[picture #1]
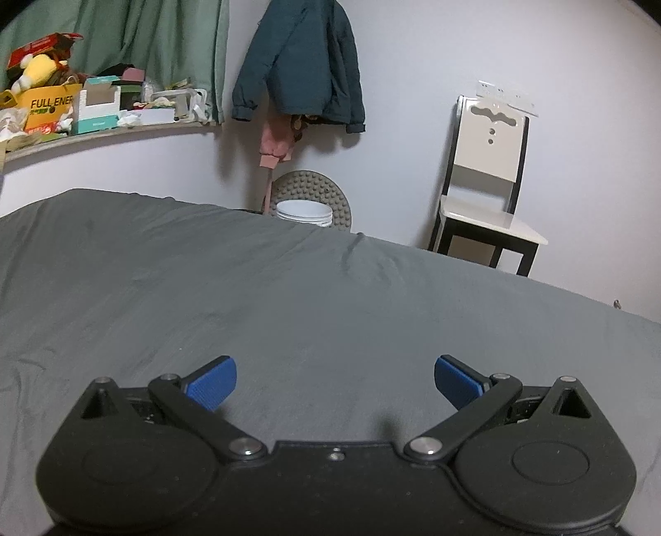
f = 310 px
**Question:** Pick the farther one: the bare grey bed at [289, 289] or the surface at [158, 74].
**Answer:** The surface at [158, 74]

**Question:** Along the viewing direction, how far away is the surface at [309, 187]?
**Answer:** Approximately 1.63 meters

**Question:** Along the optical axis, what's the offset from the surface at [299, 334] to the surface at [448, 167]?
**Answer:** Approximately 1.07 meters

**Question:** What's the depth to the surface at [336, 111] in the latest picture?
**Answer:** Approximately 1.25 meters

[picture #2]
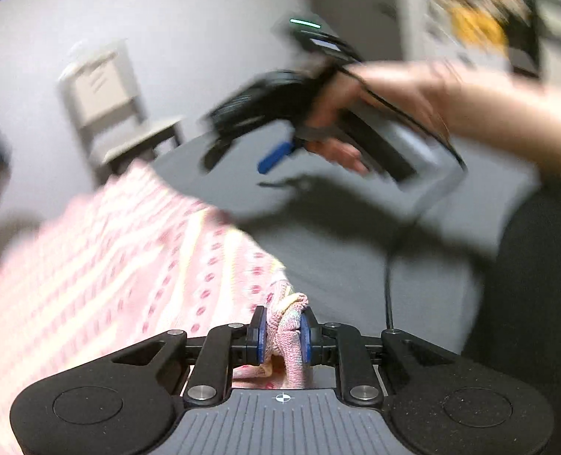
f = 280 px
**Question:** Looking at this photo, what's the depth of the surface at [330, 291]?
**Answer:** Approximately 0.23 meters

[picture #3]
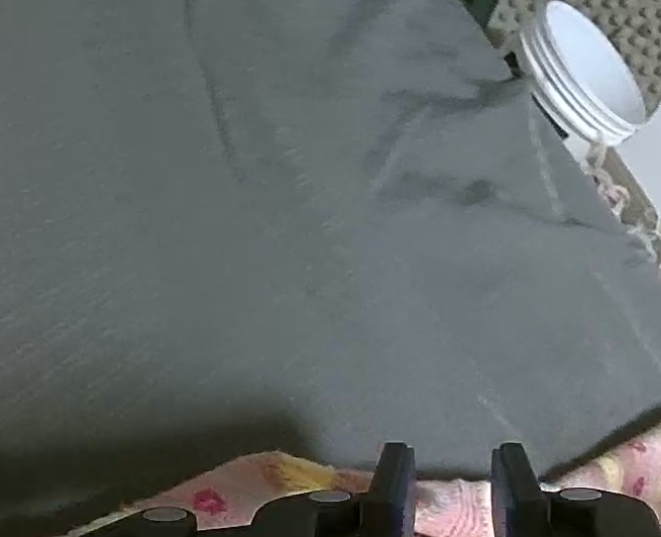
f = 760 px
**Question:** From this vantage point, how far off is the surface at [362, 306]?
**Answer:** Approximately 0.23 meters

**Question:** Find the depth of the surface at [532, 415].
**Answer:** Approximately 0.25 meters

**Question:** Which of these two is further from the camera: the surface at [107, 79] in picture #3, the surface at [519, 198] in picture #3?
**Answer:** The surface at [519, 198] in picture #3

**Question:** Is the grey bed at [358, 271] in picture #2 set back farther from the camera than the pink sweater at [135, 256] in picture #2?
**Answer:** No

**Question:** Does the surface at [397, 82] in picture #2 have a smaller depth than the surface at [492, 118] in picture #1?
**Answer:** Yes

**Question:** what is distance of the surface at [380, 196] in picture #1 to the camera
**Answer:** Approximately 1.59 meters

